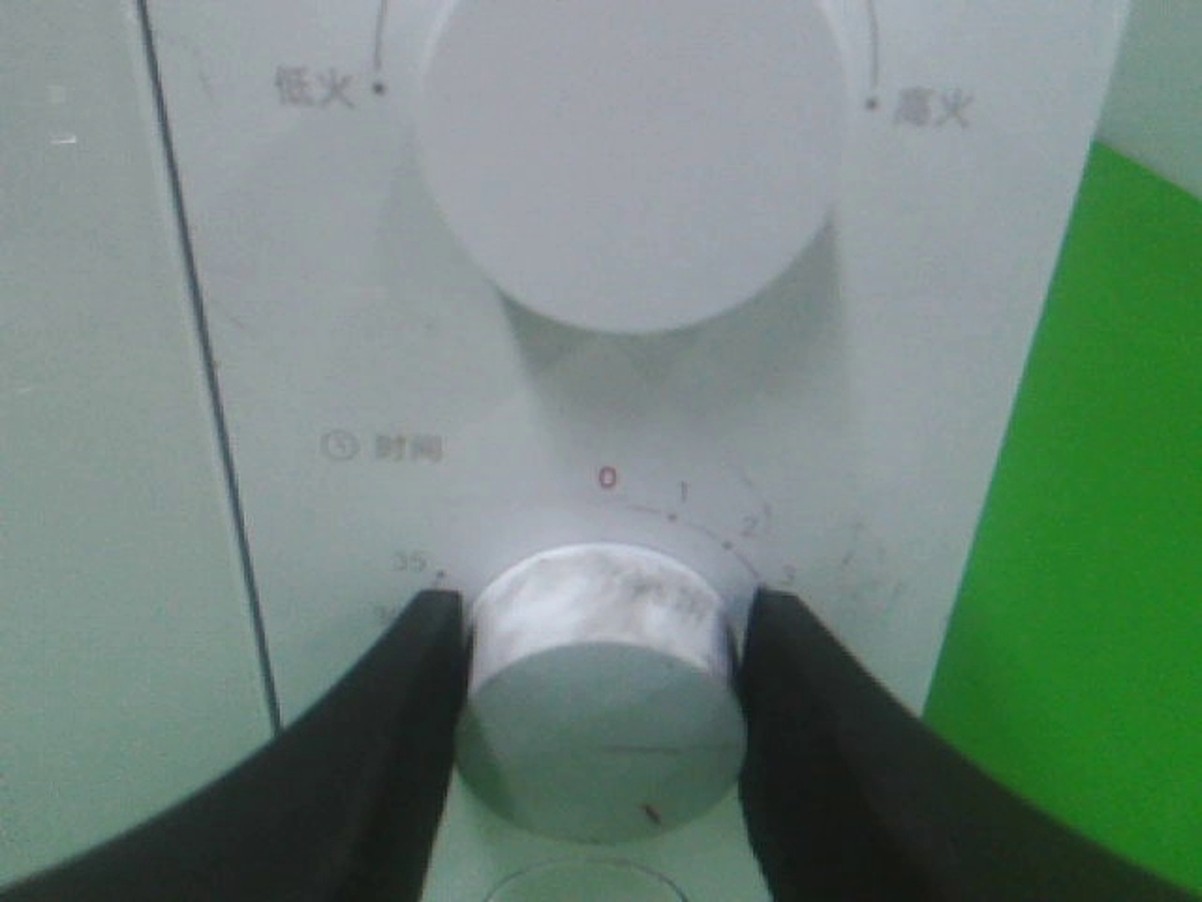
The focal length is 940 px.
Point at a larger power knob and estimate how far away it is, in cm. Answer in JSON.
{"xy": [630, 139], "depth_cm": 7.9}
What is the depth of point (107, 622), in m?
0.13
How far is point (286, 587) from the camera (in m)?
0.12
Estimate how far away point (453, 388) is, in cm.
10.9
